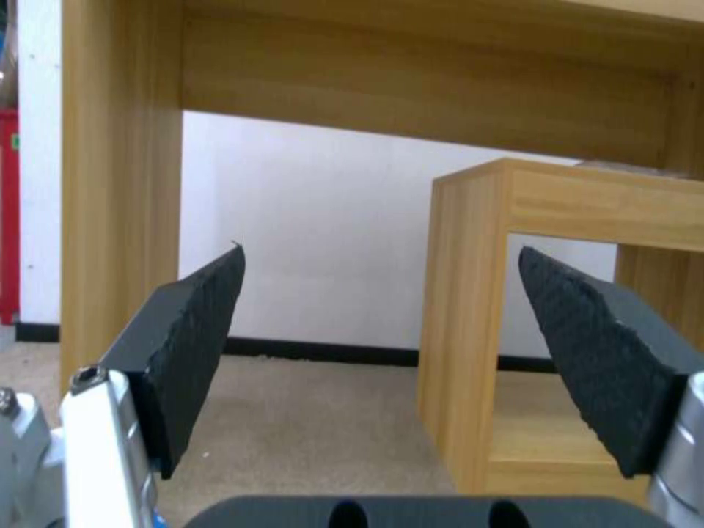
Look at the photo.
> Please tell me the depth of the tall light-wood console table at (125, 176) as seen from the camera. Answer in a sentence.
The z-distance from the camera to the tall light-wood console table at (125, 176) is 25.4 inches.
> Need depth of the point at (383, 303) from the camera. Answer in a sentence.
The photo places the point at (383, 303) at a depth of 49.1 inches.
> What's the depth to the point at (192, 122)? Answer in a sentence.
The point at (192, 122) has a depth from the camera of 44.5 inches.
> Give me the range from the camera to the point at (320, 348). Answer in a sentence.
The point at (320, 348) appears at a camera distance of 48.3 inches.
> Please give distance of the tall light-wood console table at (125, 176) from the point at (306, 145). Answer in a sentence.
Taking depth into account, the tall light-wood console table at (125, 176) and the point at (306, 145) are 24.3 inches apart.
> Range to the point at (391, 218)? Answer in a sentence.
From the look of it, the point at (391, 218) is 48.4 inches from the camera.
